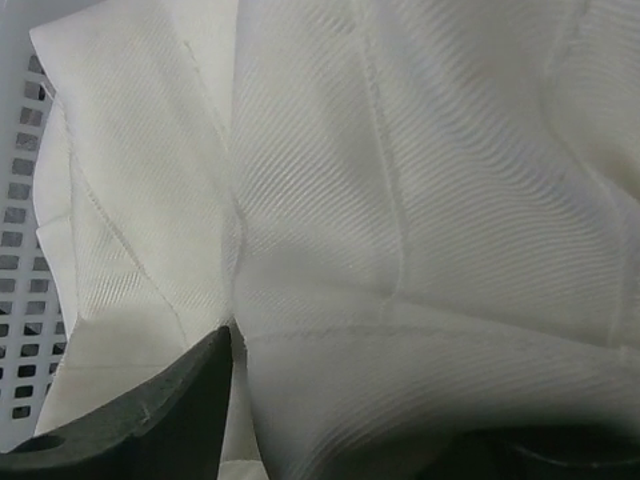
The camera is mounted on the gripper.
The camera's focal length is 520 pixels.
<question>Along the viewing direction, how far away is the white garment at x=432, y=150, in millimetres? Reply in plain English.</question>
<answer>The estimated depth of the white garment at x=432, y=150 from the camera is 82mm.</answer>
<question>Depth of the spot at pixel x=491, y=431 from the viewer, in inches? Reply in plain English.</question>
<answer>In camera coordinates, the spot at pixel x=491, y=431 has a depth of 3.0in.</answer>
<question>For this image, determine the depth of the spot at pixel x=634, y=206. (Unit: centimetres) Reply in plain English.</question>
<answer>Measured from the camera, the spot at pixel x=634, y=206 is 7.7cm away.</answer>
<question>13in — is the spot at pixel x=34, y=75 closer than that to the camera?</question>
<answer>yes</answer>
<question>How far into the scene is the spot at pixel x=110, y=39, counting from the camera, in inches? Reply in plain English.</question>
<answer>In this image, the depth of the spot at pixel x=110, y=39 is roughly 5.5in.</answer>
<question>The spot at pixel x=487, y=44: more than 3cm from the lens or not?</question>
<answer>yes</answer>
